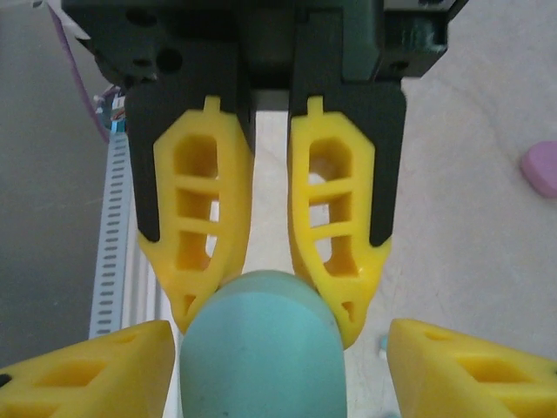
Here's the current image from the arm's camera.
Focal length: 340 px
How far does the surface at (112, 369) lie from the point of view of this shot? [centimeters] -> 6.6 cm.
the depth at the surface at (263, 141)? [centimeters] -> 43.5 cm.
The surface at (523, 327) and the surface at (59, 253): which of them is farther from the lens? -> The surface at (59, 253).
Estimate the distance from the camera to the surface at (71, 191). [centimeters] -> 46.9 cm.
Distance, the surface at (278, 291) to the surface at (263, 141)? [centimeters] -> 37.0 cm.
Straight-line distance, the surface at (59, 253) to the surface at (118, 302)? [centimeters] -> 11.5 cm.
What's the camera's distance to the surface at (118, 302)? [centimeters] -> 40.4 cm.
